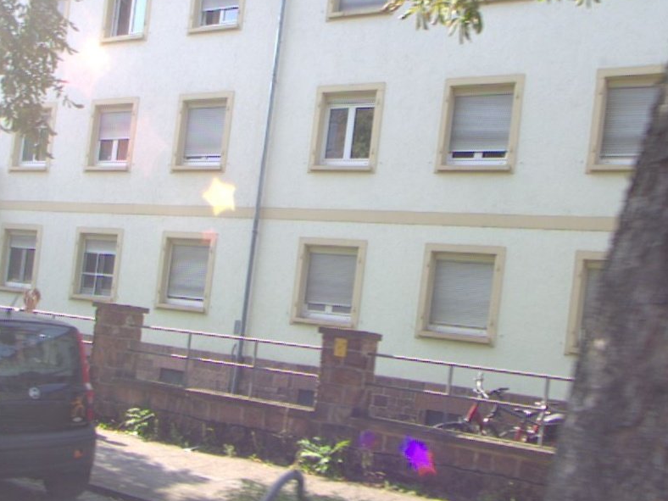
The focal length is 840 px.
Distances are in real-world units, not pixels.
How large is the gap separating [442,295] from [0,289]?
11901 millimetres

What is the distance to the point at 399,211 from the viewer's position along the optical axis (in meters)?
16.2

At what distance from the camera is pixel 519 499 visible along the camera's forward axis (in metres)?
8.28

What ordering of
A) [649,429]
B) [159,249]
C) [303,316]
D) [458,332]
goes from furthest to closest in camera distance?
[159,249], [303,316], [458,332], [649,429]

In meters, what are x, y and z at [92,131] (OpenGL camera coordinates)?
(-5.88, 2.76, -20.39)

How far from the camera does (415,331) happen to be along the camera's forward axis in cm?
1567

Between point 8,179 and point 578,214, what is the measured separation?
14.5m

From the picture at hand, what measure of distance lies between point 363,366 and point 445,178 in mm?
6959

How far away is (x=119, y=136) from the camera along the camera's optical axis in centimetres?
2013

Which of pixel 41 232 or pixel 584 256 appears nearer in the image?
pixel 584 256

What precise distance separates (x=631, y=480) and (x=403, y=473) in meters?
5.17

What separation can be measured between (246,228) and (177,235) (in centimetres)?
187

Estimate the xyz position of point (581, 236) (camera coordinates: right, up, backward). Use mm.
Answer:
(4166, 199, -14545)

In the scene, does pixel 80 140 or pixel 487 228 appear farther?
pixel 80 140

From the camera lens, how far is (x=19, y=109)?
27.8ft

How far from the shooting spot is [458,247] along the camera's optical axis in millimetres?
15511

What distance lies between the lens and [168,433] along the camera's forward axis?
10429mm

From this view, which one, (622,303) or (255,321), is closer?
(622,303)

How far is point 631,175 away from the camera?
171 inches

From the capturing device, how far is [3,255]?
2136cm

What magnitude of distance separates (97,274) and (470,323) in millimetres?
9302

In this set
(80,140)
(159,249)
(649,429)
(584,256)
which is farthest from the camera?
(80,140)

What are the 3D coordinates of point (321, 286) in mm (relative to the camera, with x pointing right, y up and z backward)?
(-258, -709, -16911)
